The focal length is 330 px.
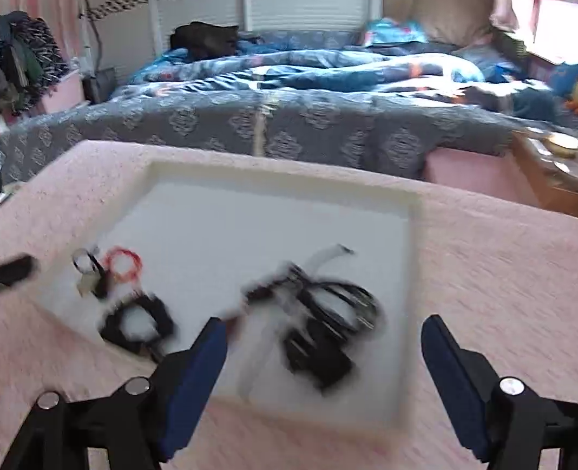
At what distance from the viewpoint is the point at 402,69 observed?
3.756 ft

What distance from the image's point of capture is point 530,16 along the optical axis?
128.2 cm

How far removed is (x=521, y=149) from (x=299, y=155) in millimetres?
489

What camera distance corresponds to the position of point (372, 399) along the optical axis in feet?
0.654

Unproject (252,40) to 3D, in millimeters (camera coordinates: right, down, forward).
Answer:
(-296, -1403, 2125)

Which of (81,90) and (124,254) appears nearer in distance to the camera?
(124,254)

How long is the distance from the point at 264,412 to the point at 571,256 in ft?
1.163

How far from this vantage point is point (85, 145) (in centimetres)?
56.6

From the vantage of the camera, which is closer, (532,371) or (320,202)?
(532,371)

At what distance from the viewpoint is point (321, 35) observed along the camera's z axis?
2114 mm

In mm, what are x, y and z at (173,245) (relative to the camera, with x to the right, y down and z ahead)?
(-117, 11, 326)

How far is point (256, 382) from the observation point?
21.6cm

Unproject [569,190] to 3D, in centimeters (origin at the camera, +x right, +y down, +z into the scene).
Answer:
(44.7, -7.1, 39.3)

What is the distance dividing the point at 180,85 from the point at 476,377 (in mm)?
1673

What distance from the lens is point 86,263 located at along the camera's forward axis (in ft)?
1.010

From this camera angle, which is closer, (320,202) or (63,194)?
(320,202)

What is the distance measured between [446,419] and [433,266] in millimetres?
148

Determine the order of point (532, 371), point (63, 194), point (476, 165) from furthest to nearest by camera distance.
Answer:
point (476, 165)
point (63, 194)
point (532, 371)

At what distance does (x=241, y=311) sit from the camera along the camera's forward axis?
0.263 m

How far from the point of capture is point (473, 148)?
2.069ft

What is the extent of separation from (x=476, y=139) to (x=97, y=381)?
76.3cm

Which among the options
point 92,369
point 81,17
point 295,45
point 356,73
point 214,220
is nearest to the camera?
point 92,369

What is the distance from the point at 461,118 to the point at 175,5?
2848 millimetres
